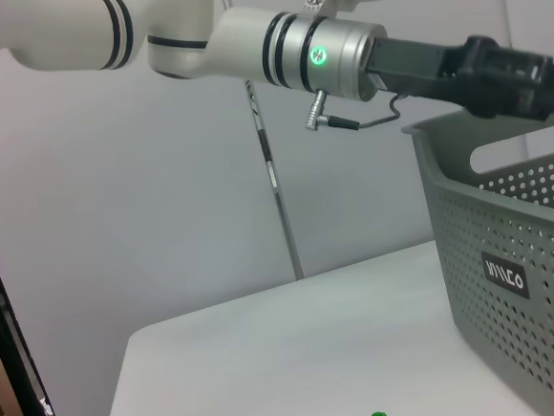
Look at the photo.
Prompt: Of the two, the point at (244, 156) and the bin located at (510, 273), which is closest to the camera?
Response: bin located at (510, 273)

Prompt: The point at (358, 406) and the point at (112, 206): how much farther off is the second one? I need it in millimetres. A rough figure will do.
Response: 305

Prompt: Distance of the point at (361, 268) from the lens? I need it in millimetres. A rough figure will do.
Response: 781

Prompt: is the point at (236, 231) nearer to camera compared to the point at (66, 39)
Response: no

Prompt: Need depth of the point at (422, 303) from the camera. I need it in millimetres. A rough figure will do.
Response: 621

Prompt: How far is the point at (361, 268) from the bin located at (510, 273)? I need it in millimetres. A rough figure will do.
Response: 413

